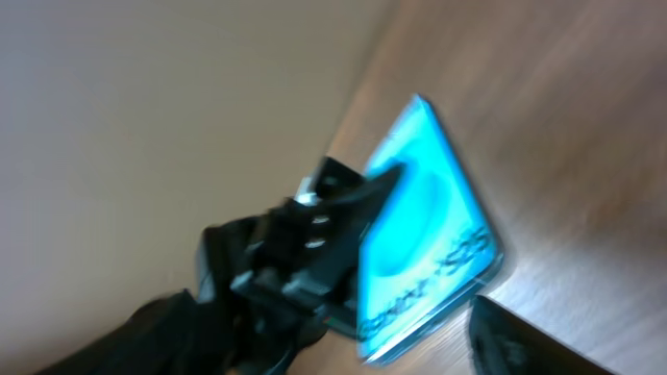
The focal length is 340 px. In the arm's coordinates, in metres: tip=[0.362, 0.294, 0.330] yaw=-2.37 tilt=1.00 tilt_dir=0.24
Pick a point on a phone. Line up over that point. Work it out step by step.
Phone: at (431, 249)
Where the gripper would land: (639, 230)
Gap right in the picture ≈ -0.018 m
Gap up in the picture ≈ 0.008 m (measured in the arm's xy plane; from this camera angle, the point appears below the landing spot)
Picture right, in the arm's axes = (cos(yaw), sin(yaw)) = (cos(-2.37), sin(-2.37)) = (-0.717, -0.697)
Picture up, in the arm's axes = (-sin(yaw), cos(yaw)) = (0.697, -0.717)
Move = gap right × picture right + gap up × picture up = -0.018 × (-0.717, -0.697) + 0.008 × (0.697, -0.717) = (0.018, 0.007) m
Goal = tip + move = (0.362, 0.294) + (0.018, 0.007) = (0.380, 0.301) m
Length of the move = √(0.018² + 0.007²) = 0.019 m
Lined up before the move (within 0.02 m)? 0.019 < 0.02, so yes
